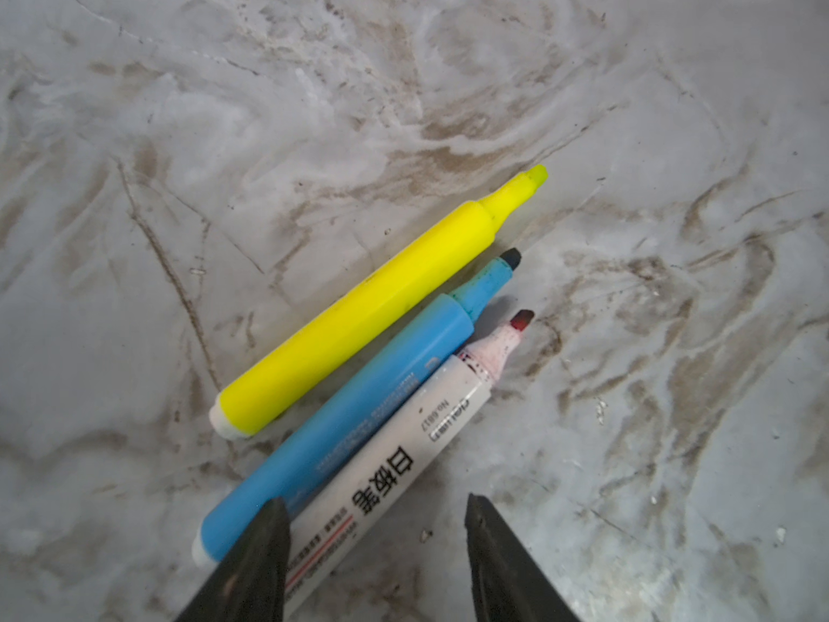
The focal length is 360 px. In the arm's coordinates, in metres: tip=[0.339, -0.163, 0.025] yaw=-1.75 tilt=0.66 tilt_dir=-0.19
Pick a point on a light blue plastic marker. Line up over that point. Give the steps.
Light blue plastic marker: pixel (347, 417)
Spot straight below the gripper: (383, 513)
Gap right in the image: about -0.009 m
Gap up in the image: about 0.024 m
Image right, in the arm's axes = (cos(yaw), sin(yaw)) = (cos(-1.75), sin(-1.75)) = (-0.178, -0.984)
Image up, in the arm's axes = (-sin(yaw), cos(yaw)) = (0.984, -0.178)
Move = gap right * image right + gap up * image up = -0.009 * (-0.178, -0.984) + 0.024 * (0.984, -0.178) = (0.025, 0.005) m
Goal = tip + move = (0.339, -0.163) + (0.025, 0.005) = (0.364, -0.158) m
Distance to move = sqrt(0.025^2 + 0.005^2) = 0.025 m
Already lined up (within 0.02 m)? 0.025 >= 0.02, so no
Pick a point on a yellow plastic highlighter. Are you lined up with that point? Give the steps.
Yellow plastic highlighter: pixel (375, 305)
Spot straight below the gripper: (383, 513)
Gap right in the image: about -0.002 m
Gap up in the image: about 0.054 m
Image right, in the arm's axes = (cos(yaw), sin(yaw)) = (cos(-1.75), sin(-1.75)) = (-0.178, -0.984)
Image up, in the arm's axes = (-sin(yaw), cos(yaw)) = (0.984, -0.178)
Move = gap right * image right + gap up * image up = -0.002 * (-0.178, -0.984) + 0.054 * (0.984, -0.178) = (0.053, -0.008) m
Goal = tip + move = (0.339, -0.163) + (0.053, -0.008) = (0.392, -0.171) m
Distance to move = sqrt(0.053^2 + (-0.008)^2) = 0.054 m
Lined up (within 0.02 m)? 0.054 >= 0.02, so no
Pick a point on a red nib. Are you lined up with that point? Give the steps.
Red nib: pixel (522, 320)
Spot straight below the gripper: (383, 513)
Gap right in the image: about 0.045 m
Gap up in the image: about 0.051 m
Image right, in the arm's axes = (cos(yaw), sin(yaw)) = (cos(-1.75), sin(-1.75)) = (-0.178, -0.984)
Image up, in the arm's axes = (-sin(yaw), cos(yaw)) = (0.984, -0.178)
Move = gap right * image right + gap up * image up = 0.045 * (-0.178, -0.984) + 0.051 * (0.984, -0.178) = (0.042, -0.053) m
Goal = tip + move = (0.339, -0.163) + (0.042, -0.053) = (0.381, -0.216) m
Distance to move = sqrt(0.042^2 + (-0.053)^2) = 0.068 m
Lined up (within 0.02 m)? 0.068 >= 0.02, so no
